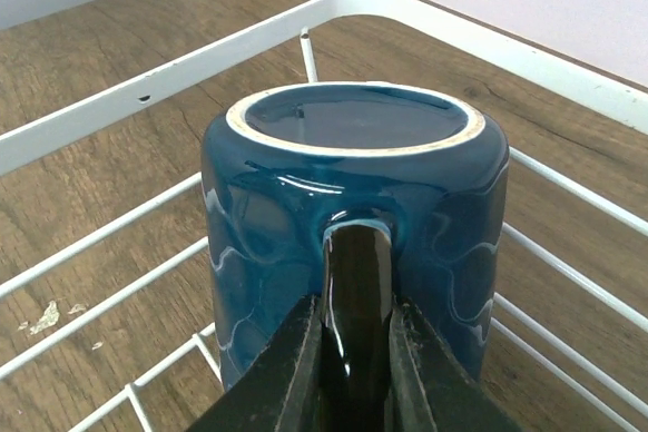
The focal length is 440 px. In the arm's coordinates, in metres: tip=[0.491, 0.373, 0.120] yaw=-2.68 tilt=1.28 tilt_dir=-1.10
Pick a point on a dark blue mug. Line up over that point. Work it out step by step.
Dark blue mug: at (354, 195)
Going straight down, the gripper lands at: (353, 321)
Offset right in the image ≈ 0.001 m
Offset up in the image ≈ 0.013 m
Image right, in the arm's axes = (cos(yaw), sin(yaw)) = (cos(-2.68), sin(-2.68)) = (-0.895, -0.445)
Image up, in the arm's axes = (-sin(yaw), cos(yaw)) = (0.445, -0.895)
Move = offset right × image right + offset up × image up = 0.001 × (-0.895, -0.445) + 0.013 × (0.445, -0.895) = (0.005, -0.012) m
New position = tip + move = (0.491, 0.373) + (0.005, -0.012) = (0.496, 0.361) m
Distance to move = √(0.005² + (-0.012)²) = 0.013 m
Lined up already (within 0.02 m)? 0.013 < 0.02, so yes
